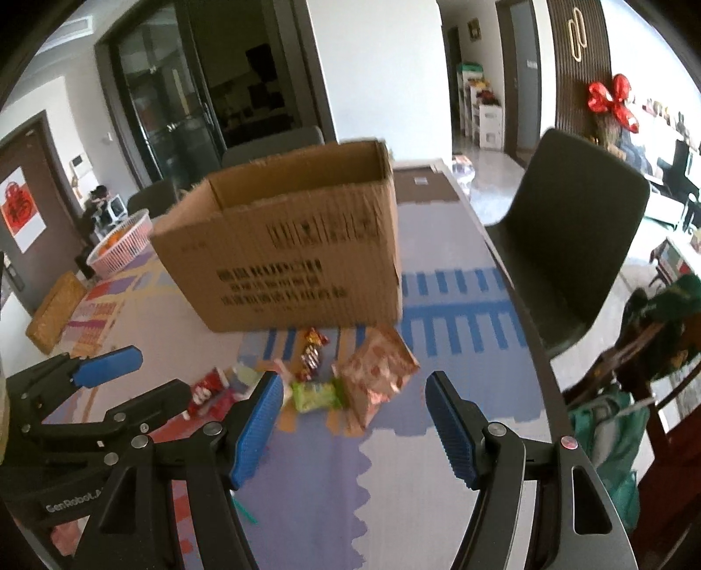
What distance is the spot at pixel (x=313, y=288) from the camera at?
1) 51 cm 2) 24 cm
2)
Determine whether the spot at pixel (x=224, y=91) is located at a distance greater than 120 cm from the camera.
1) Yes 2) No
1)
From where the camera is, is the spot at pixel (x=500, y=435) the more distant one compared to the spot at pixel (x=137, y=272)?
1) Yes 2) No
2)
How far off is the spot at pixel (x=136, y=251) from whoever took this picture?
1) 55 cm 2) 159 cm 3) 93 cm 4) 32 cm
1)
what is distance of the spot at pixel (x=410, y=298) to the camera
1) 63 cm 2) 29 cm
2)
